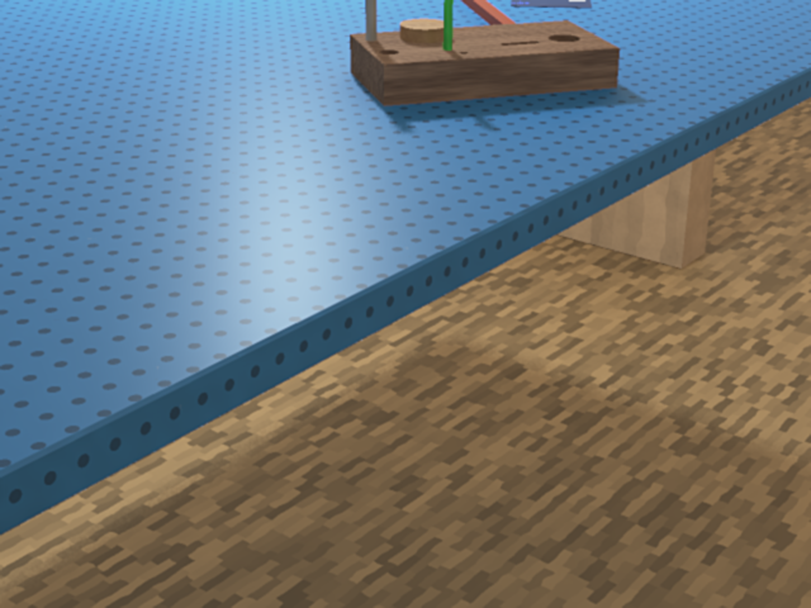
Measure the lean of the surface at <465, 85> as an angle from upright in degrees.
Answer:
roughly 0 deg
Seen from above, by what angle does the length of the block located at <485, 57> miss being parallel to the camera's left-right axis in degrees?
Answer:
roughly 16 deg
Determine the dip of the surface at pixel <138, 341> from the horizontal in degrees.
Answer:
roughly 0 deg
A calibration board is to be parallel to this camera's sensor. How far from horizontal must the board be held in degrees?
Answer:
roughly 65 deg
